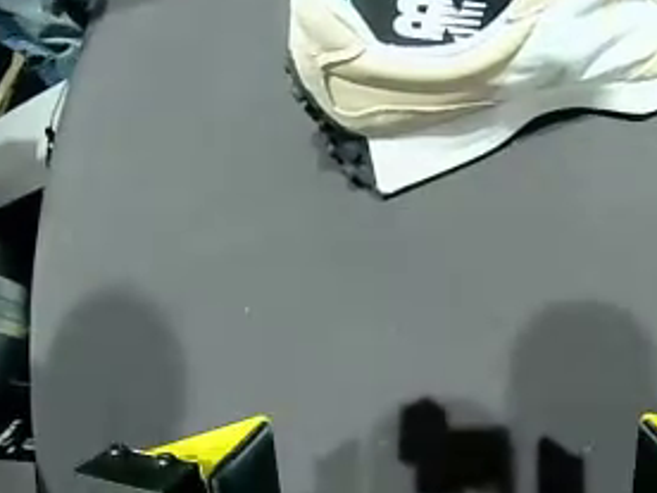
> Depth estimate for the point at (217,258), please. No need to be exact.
29 centimeters
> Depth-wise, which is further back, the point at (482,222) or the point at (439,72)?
The point at (482,222)
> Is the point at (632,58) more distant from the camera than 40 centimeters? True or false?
False
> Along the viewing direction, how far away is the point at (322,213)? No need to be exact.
28 centimeters
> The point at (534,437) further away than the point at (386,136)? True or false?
False
